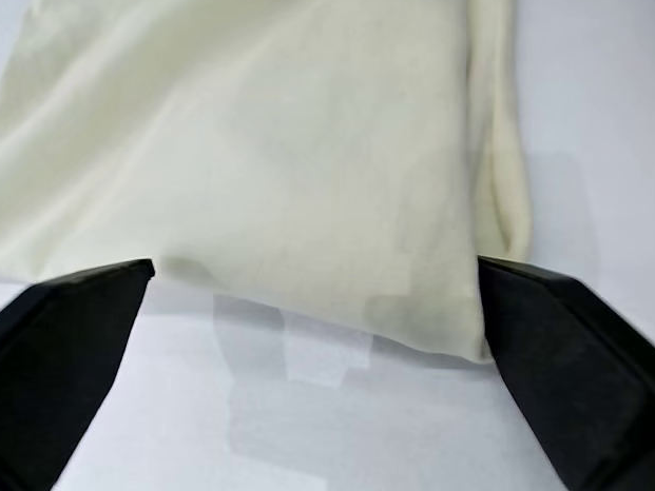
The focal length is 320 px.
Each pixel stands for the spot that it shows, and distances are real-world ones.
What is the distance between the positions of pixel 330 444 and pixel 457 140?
0.331ft

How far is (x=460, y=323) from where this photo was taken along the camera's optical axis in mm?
73

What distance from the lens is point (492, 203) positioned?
88 millimetres

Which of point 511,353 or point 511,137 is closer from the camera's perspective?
point 511,353

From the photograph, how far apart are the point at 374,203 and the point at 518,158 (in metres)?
0.054

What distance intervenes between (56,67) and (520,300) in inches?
8.82

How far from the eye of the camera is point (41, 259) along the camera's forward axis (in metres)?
0.125

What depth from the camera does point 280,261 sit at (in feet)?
0.293

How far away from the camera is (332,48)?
0.349 ft

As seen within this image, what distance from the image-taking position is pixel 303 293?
0.086m

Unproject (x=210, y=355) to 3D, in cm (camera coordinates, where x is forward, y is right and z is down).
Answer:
(12.5, -4.6, 4.4)

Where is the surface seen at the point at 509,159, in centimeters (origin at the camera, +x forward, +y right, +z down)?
(10.0, 5.6, -2.6)

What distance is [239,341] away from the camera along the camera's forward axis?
0.124 metres

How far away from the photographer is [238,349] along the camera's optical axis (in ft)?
0.404

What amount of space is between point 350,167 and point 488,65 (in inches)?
2.09

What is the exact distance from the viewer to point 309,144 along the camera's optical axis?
97 millimetres

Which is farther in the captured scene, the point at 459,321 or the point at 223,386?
the point at 223,386

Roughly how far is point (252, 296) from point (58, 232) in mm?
92

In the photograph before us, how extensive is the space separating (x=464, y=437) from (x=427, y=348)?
0.117ft

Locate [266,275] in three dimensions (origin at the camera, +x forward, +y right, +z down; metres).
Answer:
(0.090, -0.017, 0.009)
